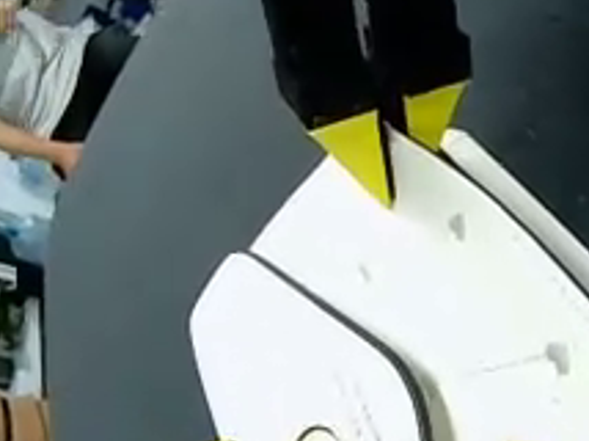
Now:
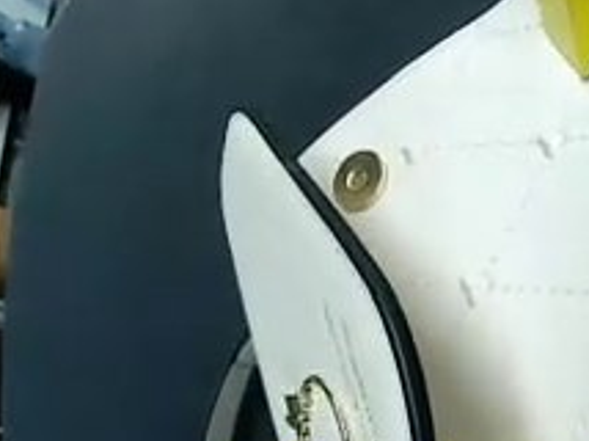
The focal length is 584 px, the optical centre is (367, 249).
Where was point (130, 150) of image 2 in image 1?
[129, 333]
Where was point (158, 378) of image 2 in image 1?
out of view
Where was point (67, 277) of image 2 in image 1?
out of view
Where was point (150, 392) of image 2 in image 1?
out of view
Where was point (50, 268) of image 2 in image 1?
out of view
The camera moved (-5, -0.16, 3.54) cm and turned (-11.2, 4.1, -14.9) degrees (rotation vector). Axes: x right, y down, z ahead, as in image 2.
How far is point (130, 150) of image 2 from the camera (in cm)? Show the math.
Match in image 1: (129, 333)
Lens distortion: too large to triangulate
Depth ≈ 35.6 cm
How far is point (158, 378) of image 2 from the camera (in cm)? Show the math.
Match in image 1: out of view, so can't triangulate
Depth ≈ 26.8 cm
